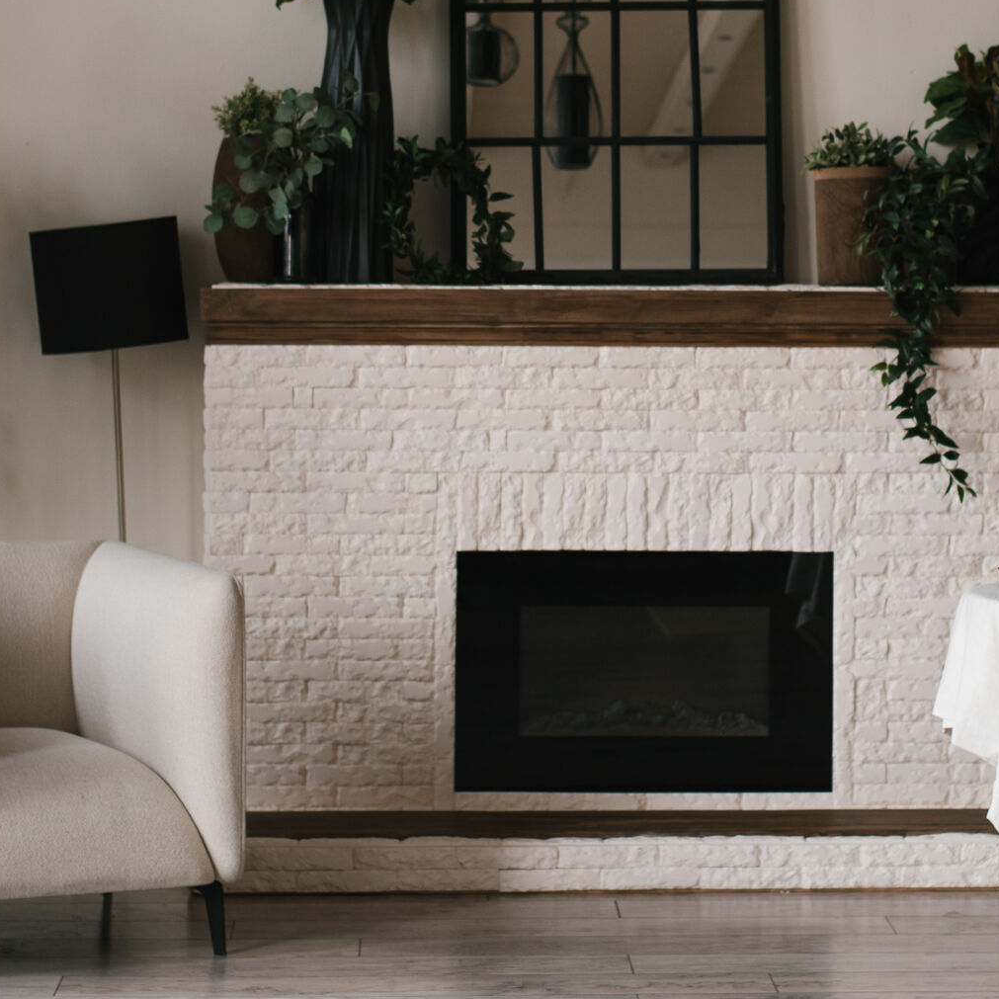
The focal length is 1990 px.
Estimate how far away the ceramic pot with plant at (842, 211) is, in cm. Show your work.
Edges: (857, 122), (833, 285)
Actual size: about 36.6 cm
Size in pixels = sqrt((857 - 833)^2 + (285 - 122)^2) = 165 px
Depth = focal length * actual size / size in pixels = 1990 * 36.6 / 165 = 441.4 cm
